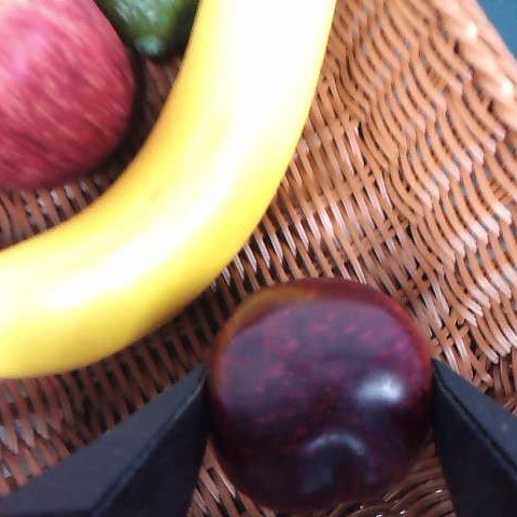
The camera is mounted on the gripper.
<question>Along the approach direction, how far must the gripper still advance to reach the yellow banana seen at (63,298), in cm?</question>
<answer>Roughly 0.7 centimetres</answer>
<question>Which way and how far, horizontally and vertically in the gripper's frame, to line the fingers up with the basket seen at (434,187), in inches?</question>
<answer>Right by 1.5 inches, then up by 1.4 inches</answer>
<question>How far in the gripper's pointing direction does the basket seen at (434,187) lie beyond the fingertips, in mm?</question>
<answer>Roughly 62 millimetres</answer>
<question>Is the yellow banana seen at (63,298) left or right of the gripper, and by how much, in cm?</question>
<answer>Left by 6.6 centimetres</answer>
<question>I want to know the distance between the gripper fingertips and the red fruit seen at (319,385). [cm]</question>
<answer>Roughly 2.1 centimetres</answer>
